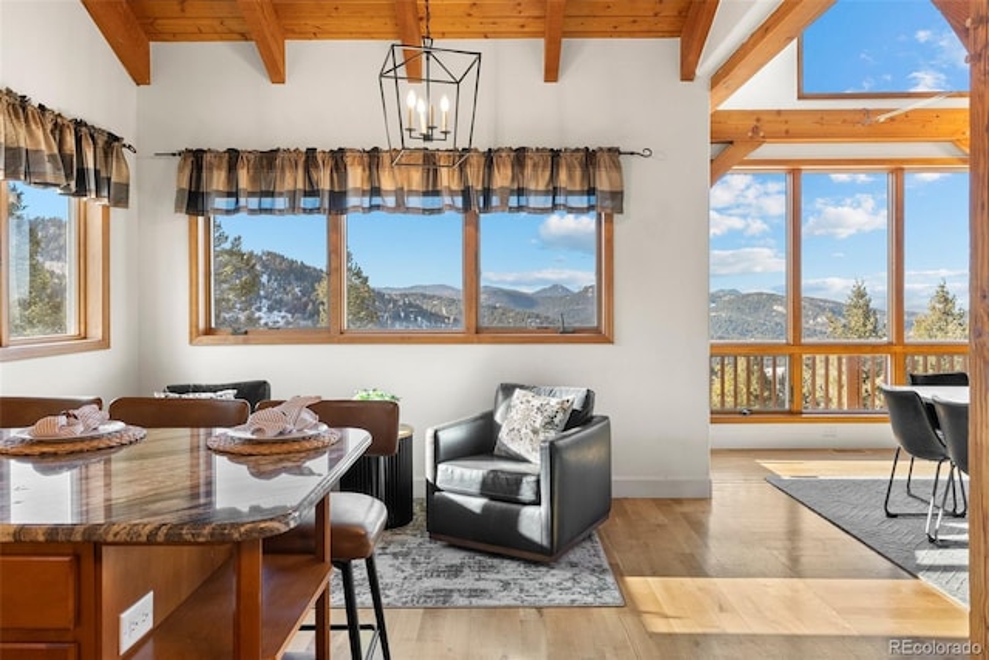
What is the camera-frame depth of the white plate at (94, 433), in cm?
162.3
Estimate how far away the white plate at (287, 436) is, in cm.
162.4
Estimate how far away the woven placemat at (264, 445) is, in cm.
156.9
